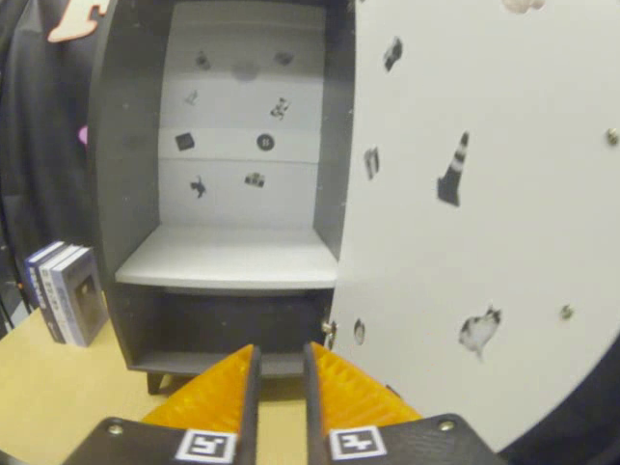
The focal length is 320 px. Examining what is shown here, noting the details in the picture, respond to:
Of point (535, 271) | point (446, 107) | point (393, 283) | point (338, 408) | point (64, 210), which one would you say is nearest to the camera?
point (338, 408)

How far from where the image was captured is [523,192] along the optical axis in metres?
0.154

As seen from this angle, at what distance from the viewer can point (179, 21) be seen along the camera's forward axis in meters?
0.510

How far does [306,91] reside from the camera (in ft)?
2.049

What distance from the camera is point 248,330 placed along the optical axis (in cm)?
62.8

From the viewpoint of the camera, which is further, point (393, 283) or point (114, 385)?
point (114, 385)

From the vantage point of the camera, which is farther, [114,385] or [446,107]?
[114,385]

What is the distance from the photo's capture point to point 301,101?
63.1cm

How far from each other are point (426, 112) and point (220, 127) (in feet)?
1.621

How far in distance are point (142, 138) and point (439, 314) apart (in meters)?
0.560

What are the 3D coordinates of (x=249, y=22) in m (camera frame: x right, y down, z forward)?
(-0.123, -0.537, 0.548)

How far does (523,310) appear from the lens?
0.151 metres

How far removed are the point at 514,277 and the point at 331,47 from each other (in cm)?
60.1

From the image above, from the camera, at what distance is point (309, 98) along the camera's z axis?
0.631 metres

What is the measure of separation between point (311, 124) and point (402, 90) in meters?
0.397

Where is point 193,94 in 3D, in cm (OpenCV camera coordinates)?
(-24.4, -34.1, 58.4)

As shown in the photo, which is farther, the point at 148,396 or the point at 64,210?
the point at 64,210

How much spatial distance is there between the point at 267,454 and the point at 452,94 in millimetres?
614

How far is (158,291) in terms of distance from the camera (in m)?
0.647

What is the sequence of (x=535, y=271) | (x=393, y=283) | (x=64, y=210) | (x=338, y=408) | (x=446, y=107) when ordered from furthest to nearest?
(x=64, y=210)
(x=393, y=283)
(x=446, y=107)
(x=535, y=271)
(x=338, y=408)

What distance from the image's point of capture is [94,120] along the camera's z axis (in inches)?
12.63

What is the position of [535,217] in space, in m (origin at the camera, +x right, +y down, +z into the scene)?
(0.128, -0.009, 0.146)

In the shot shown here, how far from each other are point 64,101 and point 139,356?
0.832 meters
